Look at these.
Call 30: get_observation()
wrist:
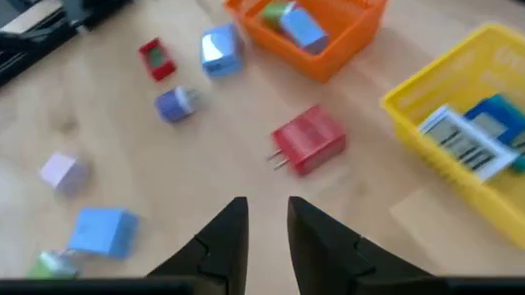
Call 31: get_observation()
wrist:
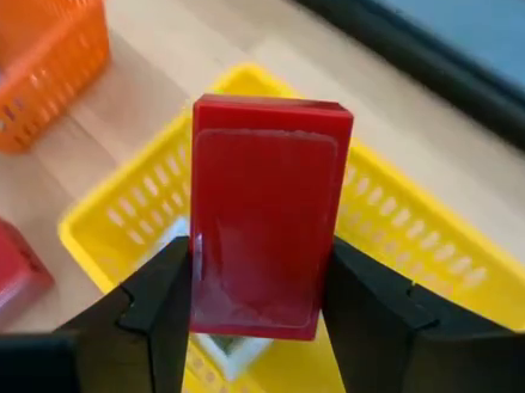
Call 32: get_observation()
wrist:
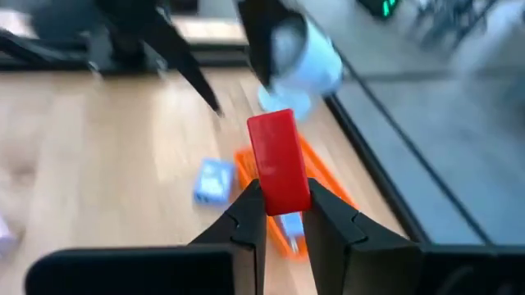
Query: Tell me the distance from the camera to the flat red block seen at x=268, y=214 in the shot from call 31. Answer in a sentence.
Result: It's roughly 0.088 m from the lens.
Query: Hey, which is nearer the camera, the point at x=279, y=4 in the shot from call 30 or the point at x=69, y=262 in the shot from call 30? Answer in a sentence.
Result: It's the point at x=69, y=262 in the shot from call 30.
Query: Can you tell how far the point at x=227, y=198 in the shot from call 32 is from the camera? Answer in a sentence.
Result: I'd say 0.360 m.
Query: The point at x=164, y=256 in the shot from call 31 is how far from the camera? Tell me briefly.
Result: About 0.089 m from the camera.
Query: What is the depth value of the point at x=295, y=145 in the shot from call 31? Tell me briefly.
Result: Around 0.084 m.
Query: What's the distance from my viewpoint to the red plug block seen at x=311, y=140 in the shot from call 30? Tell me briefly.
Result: Depth: 0.299 m.
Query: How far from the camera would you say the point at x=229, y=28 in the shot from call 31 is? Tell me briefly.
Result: 0.256 m, roughly.
